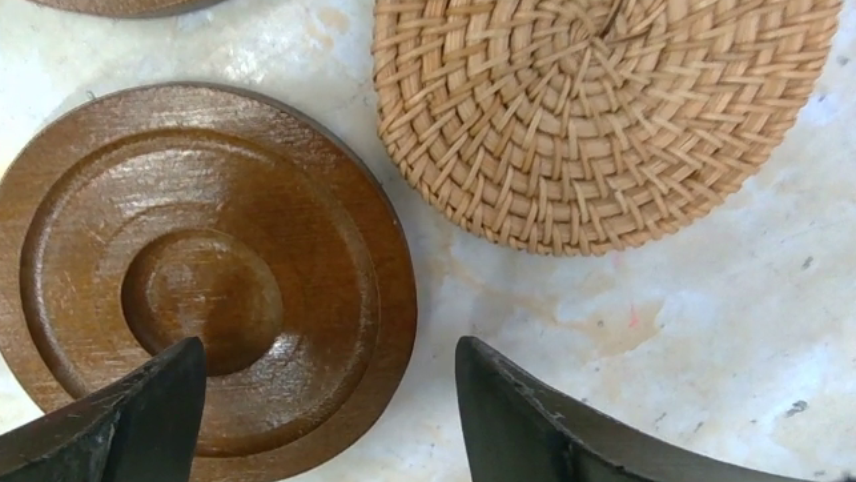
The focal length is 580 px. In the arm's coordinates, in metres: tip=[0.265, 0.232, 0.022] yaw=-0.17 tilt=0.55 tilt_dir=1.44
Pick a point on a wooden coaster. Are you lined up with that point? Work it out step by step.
Wooden coaster: pixel (189, 219)
Where the gripper would land: (330, 348)
Gap right in the image ≈ -0.033 m
Gap up in the image ≈ 0.034 m
Image right, in the arm's axes = (cos(yaw), sin(yaw)) = (cos(-0.17), sin(-0.17)) = (0.986, -0.169)
Image up, in the arm's axes = (-sin(yaw), cos(yaw)) = (0.169, 0.986)
Move = gap right * image right + gap up * image up = -0.033 * (0.986, -0.169) + 0.034 * (0.169, 0.986) = (-0.027, 0.039) m
Goal = tip + move = (0.265, 0.232) + (-0.027, 0.039) = (0.238, 0.271) m
Distance to move = sqrt((-0.027)^2 + 0.039^2) = 0.047 m
Lined up (within 0.02 m)? 0.047 >= 0.02, so no
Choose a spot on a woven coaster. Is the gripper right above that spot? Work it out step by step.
Woven coaster: pixel (597, 71)
Where the gripper would land: (330, 348)
Gap right in the image ≈ 0.058 m
Gap up in the image ≈ 0.069 m
Image right, in the arm's axes = (cos(yaw), sin(yaw)) = (cos(-0.17), sin(-0.17)) = (0.986, -0.169)
Image up, in the arm's axes = (-sin(yaw), cos(yaw)) = (0.169, 0.986)
Move = gap right * image right + gap up * image up = 0.058 * (0.986, -0.169) + 0.069 * (0.169, 0.986) = (0.069, 0.058) m
Goal = tip + move = (0.265, 0.232) + (0.069, 0.058) = (0.334, 0.290) m
Distance to move = sqrt(0.069^2 + 0.058^2) = 0.090 m
Lined up (within 0.02 m)? 0.090 >= 0.02, so no
